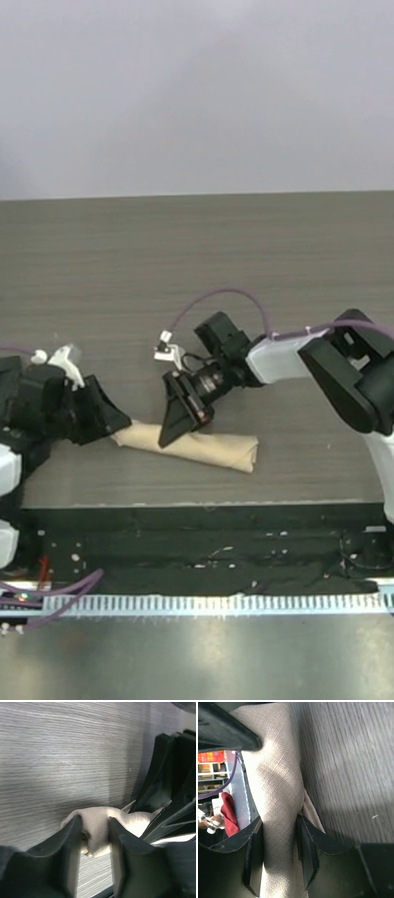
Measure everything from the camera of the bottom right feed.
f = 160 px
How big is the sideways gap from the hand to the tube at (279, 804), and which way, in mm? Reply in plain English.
For the fingers to line up with the tube at (279, 804), the hand should shift 2 millimetres to the left.
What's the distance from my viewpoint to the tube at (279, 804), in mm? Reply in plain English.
From where the picture was taken, the tube at (279, 804) is about 117 millimetres away.
